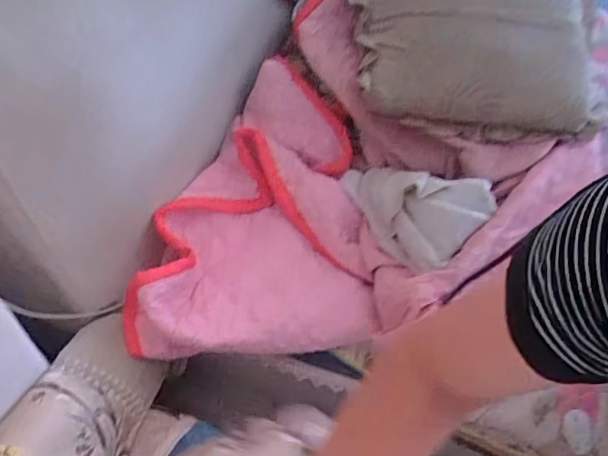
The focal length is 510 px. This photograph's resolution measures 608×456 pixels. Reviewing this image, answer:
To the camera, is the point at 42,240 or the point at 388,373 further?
the point at 42,240

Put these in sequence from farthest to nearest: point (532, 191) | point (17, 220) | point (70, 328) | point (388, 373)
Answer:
point (70, 328) → point (532, 191) → point (17, 220) → point (388, 373)

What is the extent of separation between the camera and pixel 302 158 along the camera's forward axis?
84.9 centimetres

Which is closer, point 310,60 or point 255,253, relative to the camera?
point 255,253

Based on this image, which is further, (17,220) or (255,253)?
(255,253)

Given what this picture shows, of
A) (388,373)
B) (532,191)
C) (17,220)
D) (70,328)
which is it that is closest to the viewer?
(388,373)

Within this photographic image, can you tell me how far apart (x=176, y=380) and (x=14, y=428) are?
35.5 cm

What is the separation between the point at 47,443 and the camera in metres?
0.59

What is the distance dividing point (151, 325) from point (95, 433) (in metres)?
0.15

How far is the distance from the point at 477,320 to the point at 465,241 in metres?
0.36

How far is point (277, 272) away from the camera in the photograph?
30.80 inches

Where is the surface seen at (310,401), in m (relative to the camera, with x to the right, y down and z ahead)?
(0.011, 0.270, 0.790)

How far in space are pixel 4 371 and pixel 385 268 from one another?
1.690 feet

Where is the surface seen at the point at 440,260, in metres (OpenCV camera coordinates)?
(0.198, 0.047, 0.732)

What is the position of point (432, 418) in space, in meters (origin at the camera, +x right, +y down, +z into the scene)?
(0.097, 0.144, 0.382)

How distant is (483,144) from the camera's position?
778mm

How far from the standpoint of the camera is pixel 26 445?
1.898 ft

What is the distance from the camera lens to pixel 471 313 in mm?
375

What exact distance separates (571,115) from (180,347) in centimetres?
69.9

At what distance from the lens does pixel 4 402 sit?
60.2 centimetres

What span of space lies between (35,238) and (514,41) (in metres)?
0.71

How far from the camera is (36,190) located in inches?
25.05

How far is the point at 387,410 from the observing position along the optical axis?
38.6 cm
